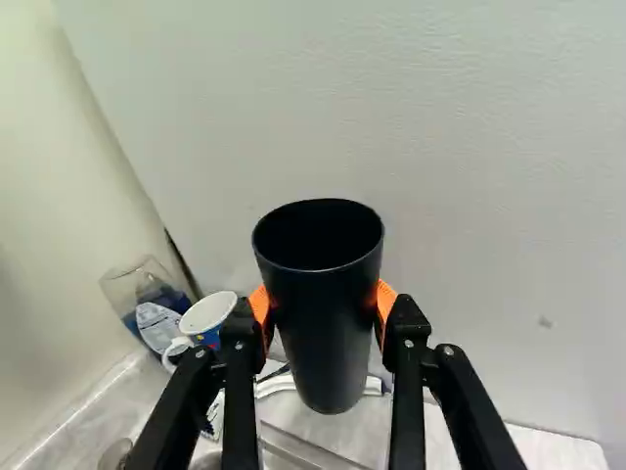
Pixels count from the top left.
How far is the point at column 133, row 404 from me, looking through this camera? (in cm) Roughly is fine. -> 37 centimetres
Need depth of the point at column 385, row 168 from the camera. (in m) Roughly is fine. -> 0.19 metres
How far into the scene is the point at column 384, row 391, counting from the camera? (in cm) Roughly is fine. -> 33 centimetres
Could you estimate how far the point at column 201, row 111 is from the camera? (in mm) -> 242 millimetres
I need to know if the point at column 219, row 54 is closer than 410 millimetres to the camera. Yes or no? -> yes
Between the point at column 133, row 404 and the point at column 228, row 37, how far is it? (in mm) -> 518 millimetres
